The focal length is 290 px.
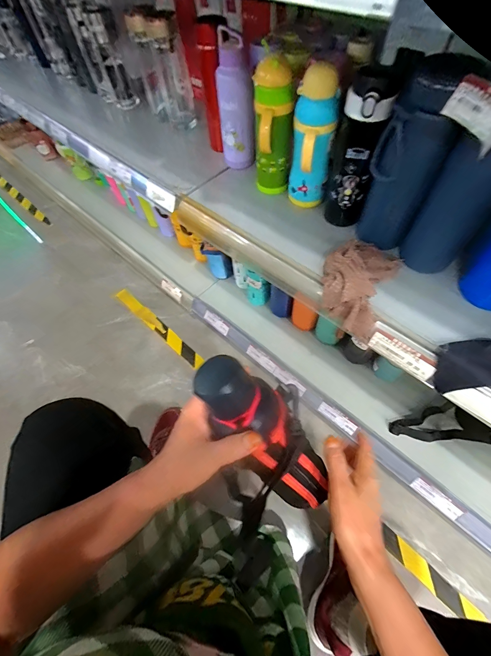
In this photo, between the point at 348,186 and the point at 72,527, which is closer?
the point at 72,527

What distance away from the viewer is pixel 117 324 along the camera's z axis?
0.955 m

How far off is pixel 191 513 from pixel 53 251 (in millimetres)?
1176

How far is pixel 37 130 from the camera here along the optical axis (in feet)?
3.752

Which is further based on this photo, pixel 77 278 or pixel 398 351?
pixel 77 278

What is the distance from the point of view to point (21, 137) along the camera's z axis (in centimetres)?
124.9

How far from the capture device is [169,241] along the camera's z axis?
1.007 metres

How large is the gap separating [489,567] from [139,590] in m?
0.686

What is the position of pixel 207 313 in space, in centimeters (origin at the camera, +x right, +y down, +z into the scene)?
(-10.8, -4.2, 83.0)

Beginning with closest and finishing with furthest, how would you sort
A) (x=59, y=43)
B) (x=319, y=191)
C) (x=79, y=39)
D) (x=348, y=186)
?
1. (x=348, y=186)
2. (x=319, y=191)
3. (x=79, y=39)
4. (x=59, y=43)

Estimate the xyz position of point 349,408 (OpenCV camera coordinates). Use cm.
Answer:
(26.9, 20.7, 74.9)

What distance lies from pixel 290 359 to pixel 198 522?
438 mm

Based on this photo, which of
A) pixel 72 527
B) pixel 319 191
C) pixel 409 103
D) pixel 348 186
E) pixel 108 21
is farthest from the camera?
pixel 108 21

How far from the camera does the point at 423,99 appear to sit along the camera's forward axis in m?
0.319

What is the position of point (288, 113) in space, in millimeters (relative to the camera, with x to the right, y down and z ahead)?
(70, -350, 469)

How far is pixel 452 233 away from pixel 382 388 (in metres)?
0.429

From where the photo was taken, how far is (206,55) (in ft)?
1.772

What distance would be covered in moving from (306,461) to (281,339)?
0.514 meters

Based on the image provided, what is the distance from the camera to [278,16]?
0.517 metres

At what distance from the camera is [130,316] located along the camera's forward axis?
0.969 meters

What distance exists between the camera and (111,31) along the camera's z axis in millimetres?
706

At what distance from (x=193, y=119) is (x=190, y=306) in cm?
49.0

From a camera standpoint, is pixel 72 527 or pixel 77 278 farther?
pixel 77 278
